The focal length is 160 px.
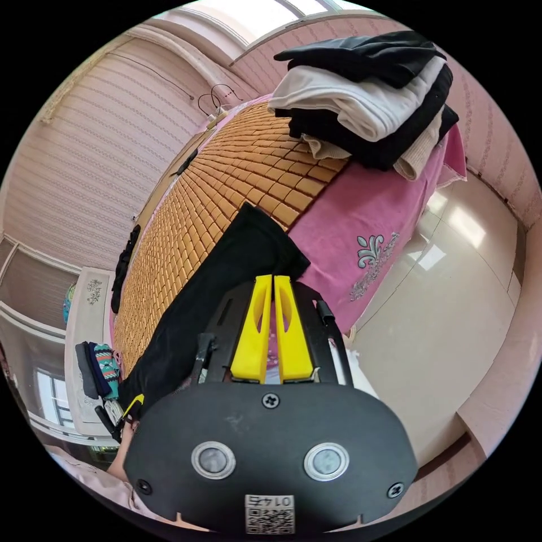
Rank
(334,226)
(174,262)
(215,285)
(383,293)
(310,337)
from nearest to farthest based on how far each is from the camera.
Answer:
1. (310,337)
2. (334,226)
3. (215,285)
4. (174,262)
5. (383,293)

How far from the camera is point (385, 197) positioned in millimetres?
145

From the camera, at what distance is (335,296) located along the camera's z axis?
17.7cm

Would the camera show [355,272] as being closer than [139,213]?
Yes

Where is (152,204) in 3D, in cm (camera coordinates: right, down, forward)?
(-92.9, -56.2, 94.0)

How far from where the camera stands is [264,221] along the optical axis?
206mm

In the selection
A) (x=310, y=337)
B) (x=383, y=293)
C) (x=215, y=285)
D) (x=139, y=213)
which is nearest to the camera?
(x=310, y=337)

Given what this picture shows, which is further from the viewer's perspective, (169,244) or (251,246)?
(169,244)

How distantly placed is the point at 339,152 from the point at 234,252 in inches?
8.09

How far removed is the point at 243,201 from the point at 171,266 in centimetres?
26.1

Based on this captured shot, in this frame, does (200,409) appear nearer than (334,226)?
Yes

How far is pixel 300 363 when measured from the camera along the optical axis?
0.200 ft

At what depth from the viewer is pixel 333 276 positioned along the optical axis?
0.171m

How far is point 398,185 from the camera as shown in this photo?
0.137 m

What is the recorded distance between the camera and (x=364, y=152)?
0.402ft

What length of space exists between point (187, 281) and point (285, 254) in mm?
220

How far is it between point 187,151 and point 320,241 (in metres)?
1.369

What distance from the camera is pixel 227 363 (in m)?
0.060

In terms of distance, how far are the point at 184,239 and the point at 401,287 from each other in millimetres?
1165

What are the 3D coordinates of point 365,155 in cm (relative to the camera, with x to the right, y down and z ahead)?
(10.3, -13.4, 12.6)

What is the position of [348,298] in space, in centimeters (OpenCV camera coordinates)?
(10.0, 2.8, 19.3)

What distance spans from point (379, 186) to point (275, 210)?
0.463 ft

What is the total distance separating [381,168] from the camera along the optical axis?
0.125m
